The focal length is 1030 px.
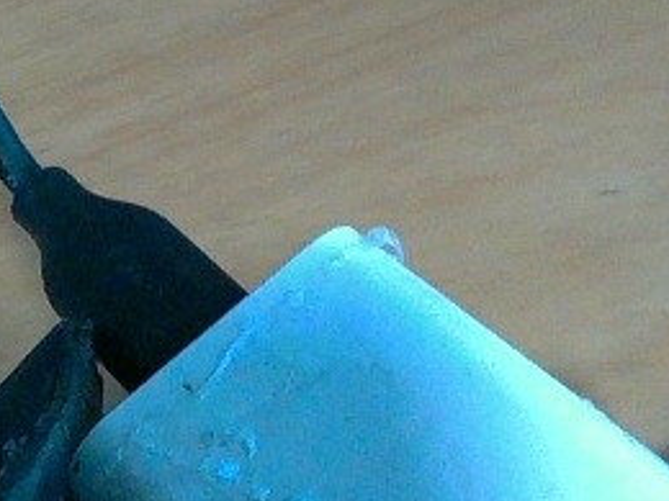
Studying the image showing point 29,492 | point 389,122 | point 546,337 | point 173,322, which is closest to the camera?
point 29,492

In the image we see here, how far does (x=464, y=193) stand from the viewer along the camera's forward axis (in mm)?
160

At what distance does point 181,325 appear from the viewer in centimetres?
9.9

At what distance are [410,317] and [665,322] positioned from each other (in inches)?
2.73

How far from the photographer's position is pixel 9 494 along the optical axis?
75 millimetres

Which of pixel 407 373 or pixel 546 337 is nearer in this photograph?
pixel 407 373

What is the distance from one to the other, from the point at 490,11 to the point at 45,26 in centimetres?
8.1

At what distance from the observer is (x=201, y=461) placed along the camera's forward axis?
0.083 meters

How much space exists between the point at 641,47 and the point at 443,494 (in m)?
0.122

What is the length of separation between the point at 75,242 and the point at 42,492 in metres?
0.037

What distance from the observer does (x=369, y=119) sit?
0.553 ft

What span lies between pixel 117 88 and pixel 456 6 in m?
0.063

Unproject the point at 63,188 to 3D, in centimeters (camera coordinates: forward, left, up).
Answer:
(11.5, 3.1, 0.7)

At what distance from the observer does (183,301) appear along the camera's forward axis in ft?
0.331

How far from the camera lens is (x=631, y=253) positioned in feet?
0.504

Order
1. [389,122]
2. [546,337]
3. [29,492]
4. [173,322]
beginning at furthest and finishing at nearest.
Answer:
[389,122]
[546,337]
[173,322]
[29,492]

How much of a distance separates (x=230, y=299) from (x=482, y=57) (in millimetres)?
93

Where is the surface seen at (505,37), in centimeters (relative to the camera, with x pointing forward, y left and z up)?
(18.1, -3.0, 3.8)

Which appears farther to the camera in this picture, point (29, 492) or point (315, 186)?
point (315, 186)

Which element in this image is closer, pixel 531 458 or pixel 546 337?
pixel 531 458

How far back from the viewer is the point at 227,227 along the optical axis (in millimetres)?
155

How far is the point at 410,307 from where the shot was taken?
0.090m

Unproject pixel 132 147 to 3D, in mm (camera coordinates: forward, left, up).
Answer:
(164, 33, 17)
